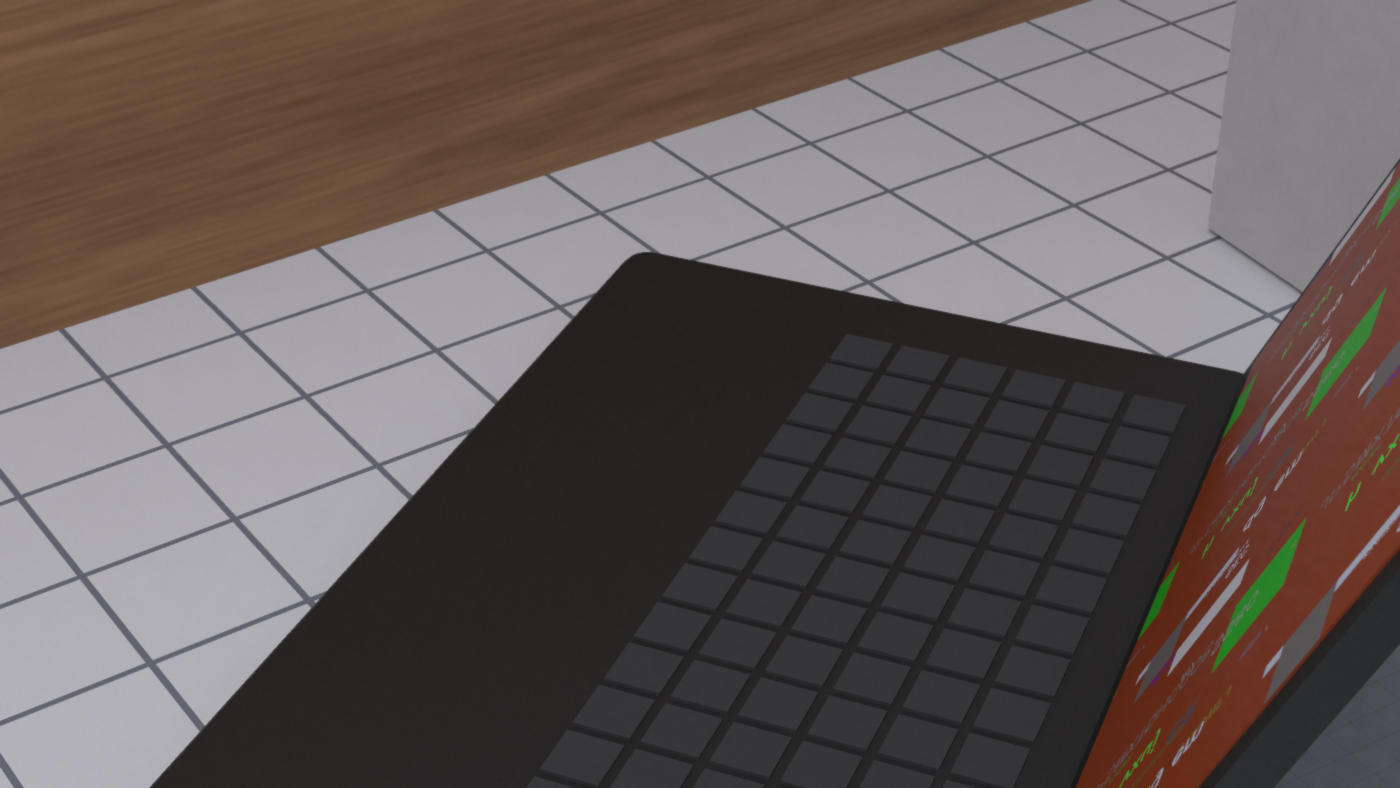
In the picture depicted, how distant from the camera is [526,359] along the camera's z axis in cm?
77.5

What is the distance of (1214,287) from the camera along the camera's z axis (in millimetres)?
812

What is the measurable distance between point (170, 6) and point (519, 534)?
226mm

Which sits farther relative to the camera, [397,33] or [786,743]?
[397,33]

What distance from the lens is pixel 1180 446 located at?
0.70 m

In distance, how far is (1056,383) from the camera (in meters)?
0.73

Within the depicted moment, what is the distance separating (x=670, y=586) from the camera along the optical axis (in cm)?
64.6

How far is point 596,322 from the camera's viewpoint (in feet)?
2.52

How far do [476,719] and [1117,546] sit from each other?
0.19 metres

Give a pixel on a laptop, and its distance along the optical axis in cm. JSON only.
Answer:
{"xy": [864, 556], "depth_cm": 65.7}

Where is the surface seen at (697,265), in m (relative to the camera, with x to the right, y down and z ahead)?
(-0.001, -0.044, 0.798)

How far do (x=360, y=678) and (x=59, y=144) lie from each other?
0.24m

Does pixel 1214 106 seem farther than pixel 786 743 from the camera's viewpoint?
Yes

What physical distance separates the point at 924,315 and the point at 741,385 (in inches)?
2.91

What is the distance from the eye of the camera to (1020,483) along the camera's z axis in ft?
2.26

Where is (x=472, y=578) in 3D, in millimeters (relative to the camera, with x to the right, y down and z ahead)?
(-63, 51, 651)

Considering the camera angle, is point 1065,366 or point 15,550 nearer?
point 15,550

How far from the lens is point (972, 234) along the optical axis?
2.770 ft
